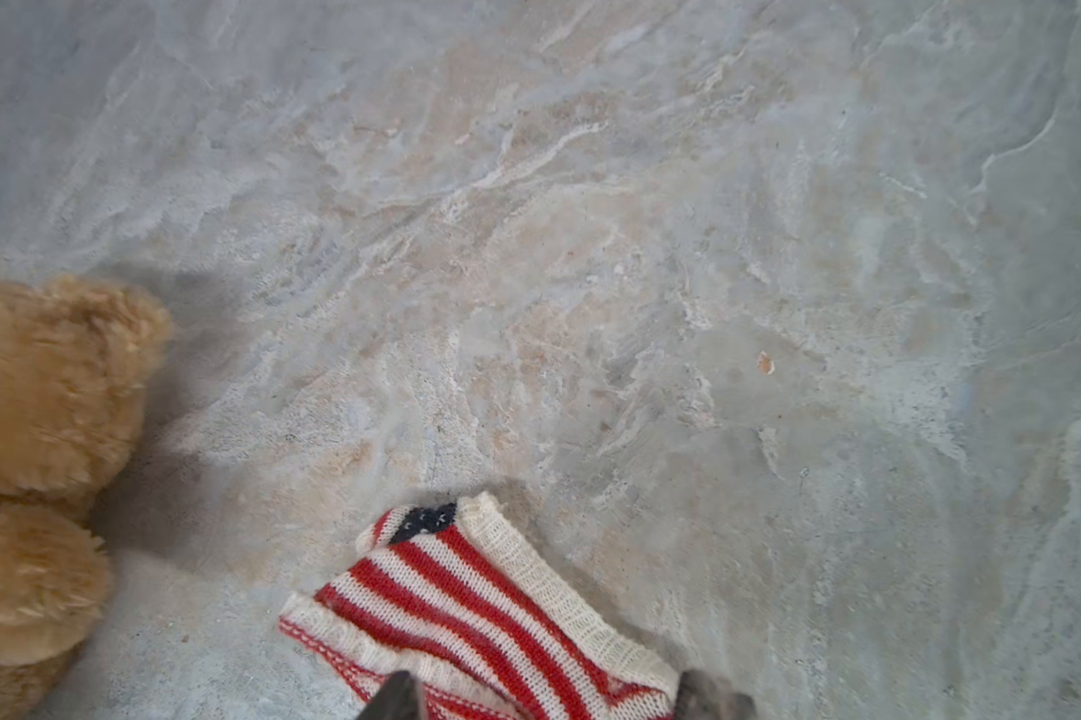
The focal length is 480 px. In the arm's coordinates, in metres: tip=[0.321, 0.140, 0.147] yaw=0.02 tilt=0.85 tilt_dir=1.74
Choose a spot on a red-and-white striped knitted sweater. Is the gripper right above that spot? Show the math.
Red-and-white striped knitted sweater: at (546, 696)
Where the gripper would land: (581, 659)
Error right in the image ≈ -0.015 m
Error up in the image ≈ -0.014 m
Image right, in the arm's axes = (cos(yaw), sin(yaw)) = (cos(0.02), sin(0.02)) = (1.000, 0.020)
Image up, in the arm's axes = (-sin(yaw), cos(yaw)) = (-0.020, 1.000)
Move = error right × image right + error up × image up = -0.015 × (1.000, 0.020) + (-0.014) × (-0.020, 1.000) = (-0.015, -0.014) m
Target = tip + move = (0.321, 0.140) + (-0.015, -0.014) = (0.306, 0.126) m
Length of the move = √((-0.015)² + (-0.014)²) = 0.021 m
Lined up (within 0.02 m)? 0.021 ≥ 0.02, so no
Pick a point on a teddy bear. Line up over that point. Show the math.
Teddy bear: at (14, 369)
Where the gripper would land: (581, 659)
Error right in the image ≈ -0.228 m
Error up in the image ≈ 0.110 m
Image right, in the arm's axes = (cos(yaw), sin(yaw)) = (cos(0.02), sin(0.02)) = (1.000, 0.020)
Image up, in the arm's axes = (-sin(yaw), cos(yaw)) = (-0.020, 1.000)
Move = error right × image right + error up × image up = -0.228 × (1.000, 0.020) + 0.110 × (-0.020, 1.000) = (-0.230, 0.105) m
Target = tip + move = (0.321, 0.140) + (-0.230, 0.105) = (0.091, 0.245) m
Length of the move = √((-0.230)² + 0.105²) = 0.253 m
Lined up to begin with (within 0.02 m)? 0.253 ≥ 0.02, so no
